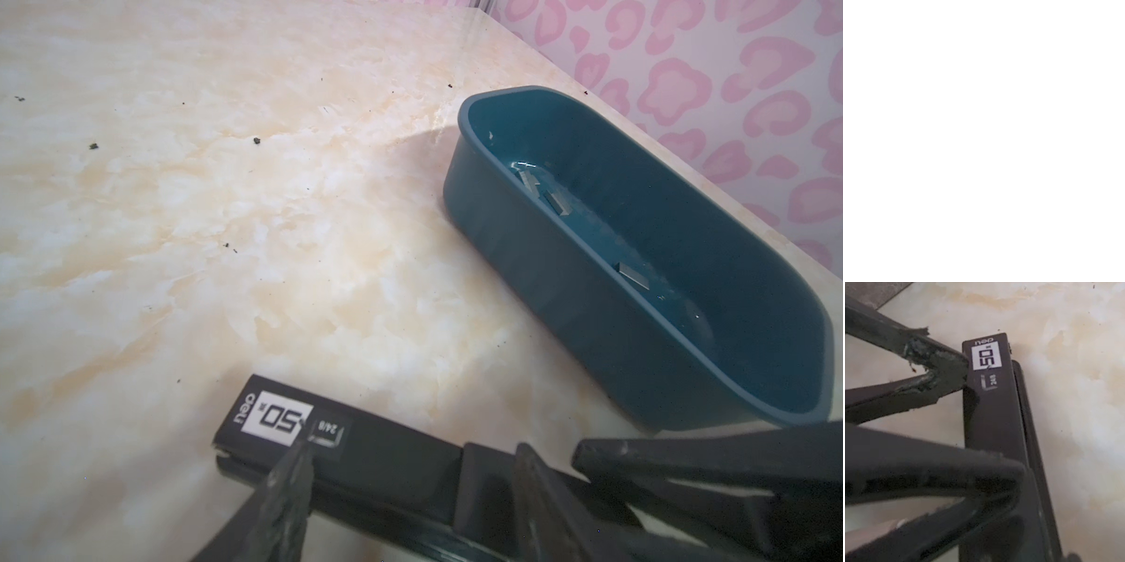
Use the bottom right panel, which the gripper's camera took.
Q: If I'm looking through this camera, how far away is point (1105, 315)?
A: Approximately 21.3 cm
